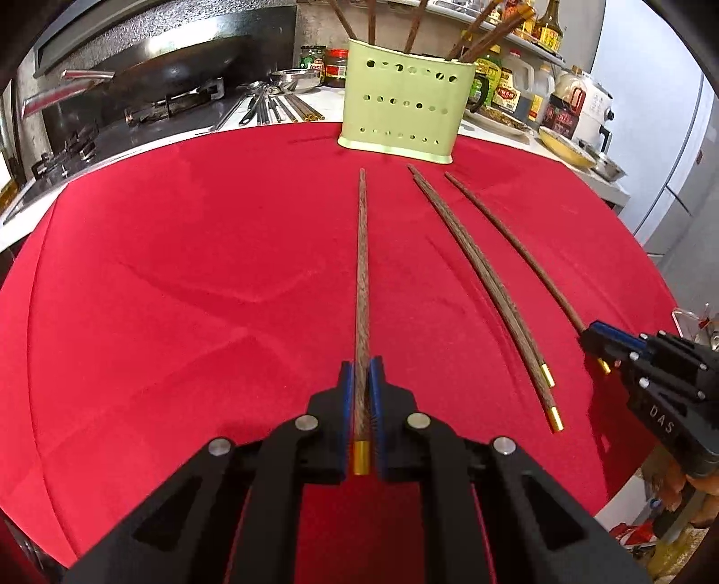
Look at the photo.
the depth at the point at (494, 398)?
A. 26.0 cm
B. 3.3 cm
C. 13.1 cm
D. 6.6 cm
C
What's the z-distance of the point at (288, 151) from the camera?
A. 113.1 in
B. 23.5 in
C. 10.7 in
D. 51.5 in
C
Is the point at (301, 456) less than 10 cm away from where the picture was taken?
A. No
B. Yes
B
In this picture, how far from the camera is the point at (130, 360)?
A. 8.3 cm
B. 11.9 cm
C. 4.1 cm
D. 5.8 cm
B
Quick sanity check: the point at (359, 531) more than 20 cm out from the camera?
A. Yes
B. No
B
